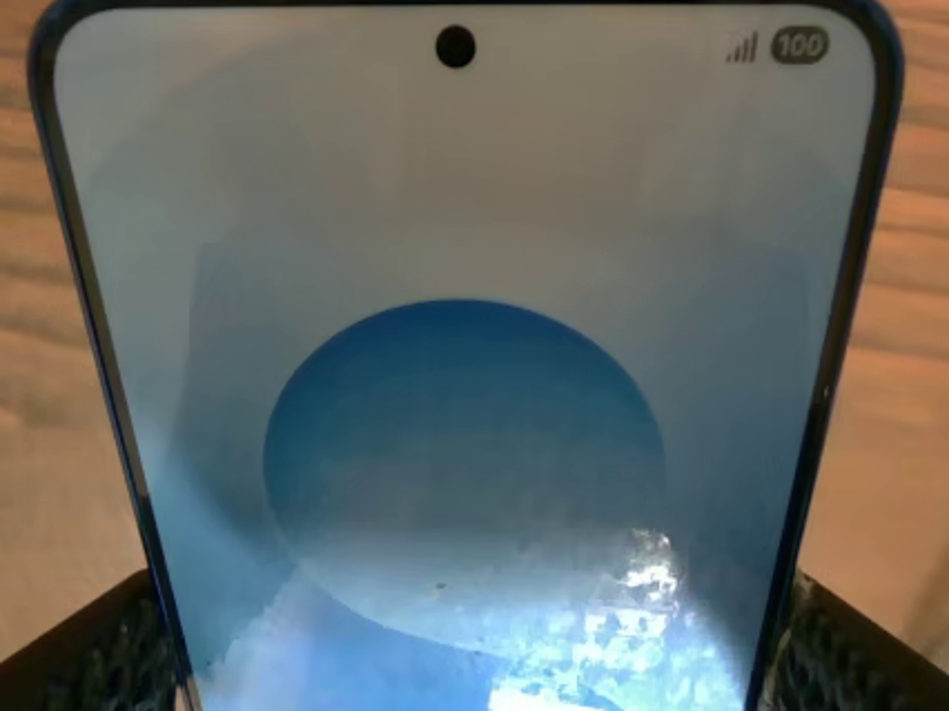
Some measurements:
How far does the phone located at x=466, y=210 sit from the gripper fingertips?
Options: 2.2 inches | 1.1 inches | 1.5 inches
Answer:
2.2 inches
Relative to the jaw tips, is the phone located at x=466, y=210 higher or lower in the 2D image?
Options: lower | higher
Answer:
higher
